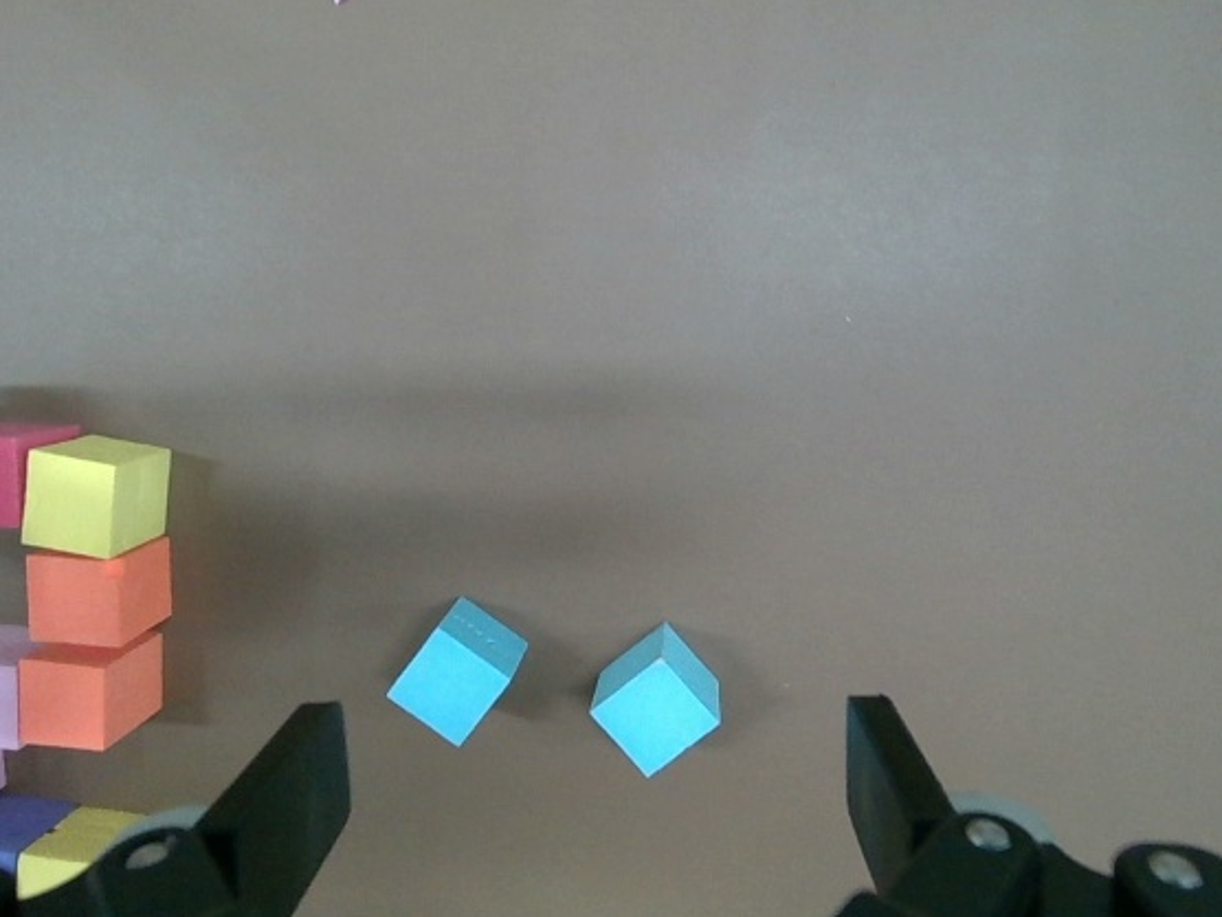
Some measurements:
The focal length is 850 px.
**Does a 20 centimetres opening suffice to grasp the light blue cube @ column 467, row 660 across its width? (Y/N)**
Y.

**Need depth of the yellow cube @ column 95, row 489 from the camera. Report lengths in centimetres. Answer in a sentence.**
From the viewpoint of this photo, the yellow cube @ column 95, row 489 is 53.9 centimetres away.

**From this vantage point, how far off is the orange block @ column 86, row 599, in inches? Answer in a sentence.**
The orange block @ column 86, row 599 sits 21.6 inches from the camera.

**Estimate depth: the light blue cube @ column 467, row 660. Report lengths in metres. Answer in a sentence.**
The light blue cube @ column 467, row 660 appears at a camera distance of 0.546 metres.

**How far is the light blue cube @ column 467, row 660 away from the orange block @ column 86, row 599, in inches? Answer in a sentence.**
The real-world distance between the light blue cube @ column 467, row 660 and the orange block @ column 86, row 599 is approximately 9.9 inches.

